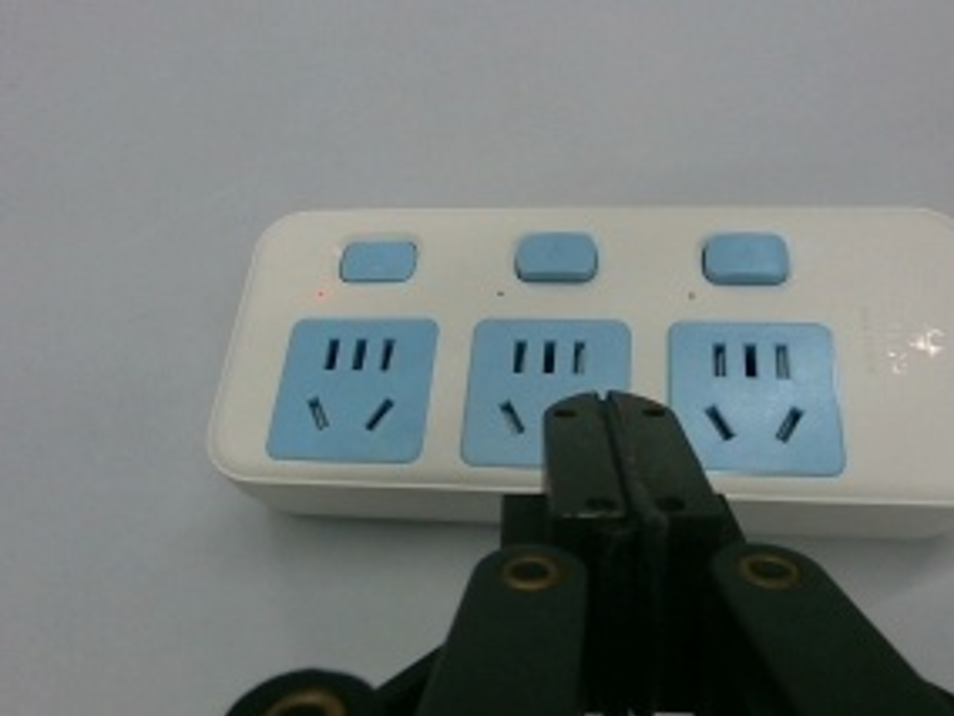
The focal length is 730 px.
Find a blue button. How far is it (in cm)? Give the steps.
Position in the image: (744, 257)
Edges: (703, 258), (787, 258)
Apparent span = 787 - 703 = 84 px
Physical span: about 1.8 cm
Depth = focal length * physical span / apparent span = 730 * 1.8 / 84 = 15.6 cm
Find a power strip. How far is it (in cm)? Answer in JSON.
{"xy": [787, 321], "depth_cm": 15.5}
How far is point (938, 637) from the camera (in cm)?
15.5
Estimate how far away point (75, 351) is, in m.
0.205
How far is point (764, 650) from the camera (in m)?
0.061
